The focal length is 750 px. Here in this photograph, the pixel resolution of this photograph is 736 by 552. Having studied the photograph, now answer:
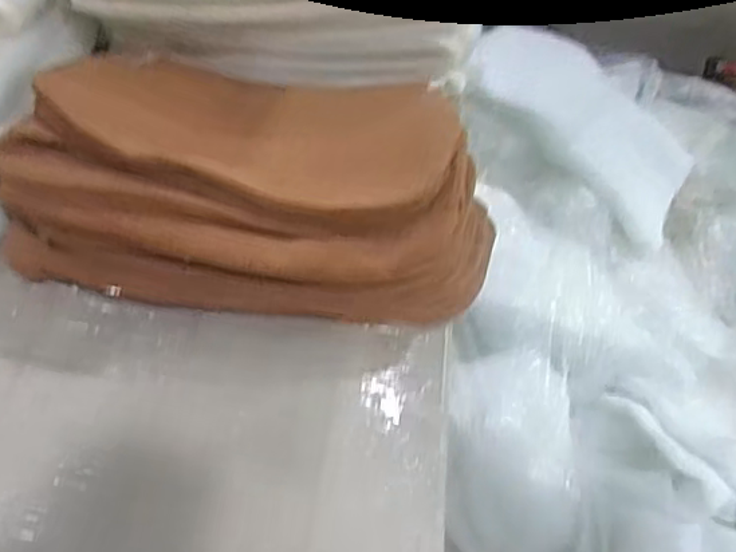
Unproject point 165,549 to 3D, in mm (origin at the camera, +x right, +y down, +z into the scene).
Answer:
(-167, 226, 612)

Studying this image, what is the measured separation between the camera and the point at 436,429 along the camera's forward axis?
0.68 m

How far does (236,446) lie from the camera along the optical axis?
665 mm

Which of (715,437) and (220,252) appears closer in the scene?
(220,252)

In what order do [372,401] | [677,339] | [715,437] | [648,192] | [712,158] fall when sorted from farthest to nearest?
[712,158] → [648,192] → [677,339] → [715,437] → [372,401]

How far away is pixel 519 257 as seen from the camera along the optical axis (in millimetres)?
1082

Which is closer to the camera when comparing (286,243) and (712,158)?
(286,243)

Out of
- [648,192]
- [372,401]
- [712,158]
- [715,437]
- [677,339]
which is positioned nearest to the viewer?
[372,401]

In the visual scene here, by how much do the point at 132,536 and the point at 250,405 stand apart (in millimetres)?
150

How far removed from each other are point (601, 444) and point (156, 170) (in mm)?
693

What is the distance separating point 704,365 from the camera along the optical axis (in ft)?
3.90

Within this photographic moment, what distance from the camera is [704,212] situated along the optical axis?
4.970ft

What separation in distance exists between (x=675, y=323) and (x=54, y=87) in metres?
0.97

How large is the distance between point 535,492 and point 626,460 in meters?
0.13

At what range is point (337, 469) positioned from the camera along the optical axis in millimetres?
641

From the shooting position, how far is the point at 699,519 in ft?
3.05

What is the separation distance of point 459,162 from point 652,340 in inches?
22.19

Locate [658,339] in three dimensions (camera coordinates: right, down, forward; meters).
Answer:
(0.449, 0.098, 1.167)

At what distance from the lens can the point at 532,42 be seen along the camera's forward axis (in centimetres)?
142.3

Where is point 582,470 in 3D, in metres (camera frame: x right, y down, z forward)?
(0.294, 0.268, 1.034)

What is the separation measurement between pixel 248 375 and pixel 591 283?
0.65m

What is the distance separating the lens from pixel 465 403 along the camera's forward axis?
98.5 centimetres

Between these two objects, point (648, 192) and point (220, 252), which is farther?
point (648, 192)
